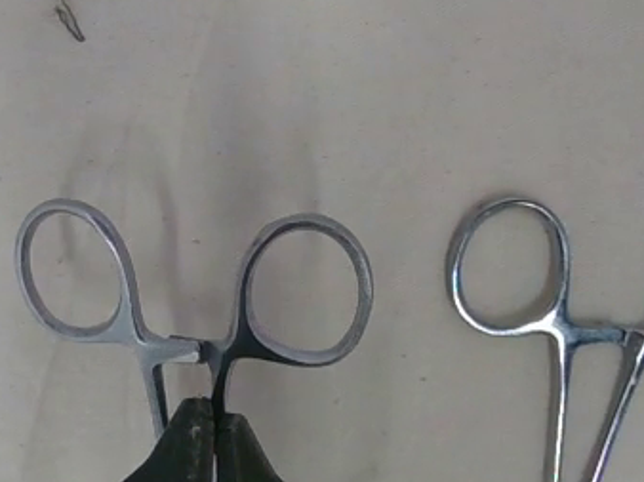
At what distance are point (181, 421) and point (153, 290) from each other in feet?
0.14

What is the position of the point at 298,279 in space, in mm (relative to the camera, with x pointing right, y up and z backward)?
(-5, -8, -160)

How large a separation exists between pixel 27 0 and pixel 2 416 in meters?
0.09

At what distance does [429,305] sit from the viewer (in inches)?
6.32

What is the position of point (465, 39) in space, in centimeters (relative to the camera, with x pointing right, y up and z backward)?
(2.7, 3.9, -15.4)

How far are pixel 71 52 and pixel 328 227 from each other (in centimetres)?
6.4

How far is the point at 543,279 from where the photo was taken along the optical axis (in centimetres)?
16.0

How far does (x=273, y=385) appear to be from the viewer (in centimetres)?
16.3

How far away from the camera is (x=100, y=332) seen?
0.16 metres

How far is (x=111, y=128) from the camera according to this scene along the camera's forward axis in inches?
6.11

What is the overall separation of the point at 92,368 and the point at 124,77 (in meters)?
0.06

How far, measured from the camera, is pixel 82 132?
0.15m

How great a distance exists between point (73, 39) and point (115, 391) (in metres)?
0.08

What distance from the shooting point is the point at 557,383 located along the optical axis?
0.16m

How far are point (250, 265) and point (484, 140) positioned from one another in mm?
53

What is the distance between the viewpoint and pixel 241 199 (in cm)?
15.7

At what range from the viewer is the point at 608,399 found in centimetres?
16.4

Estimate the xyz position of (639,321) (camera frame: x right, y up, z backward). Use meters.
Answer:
(0.065, -0.017, -0.162)
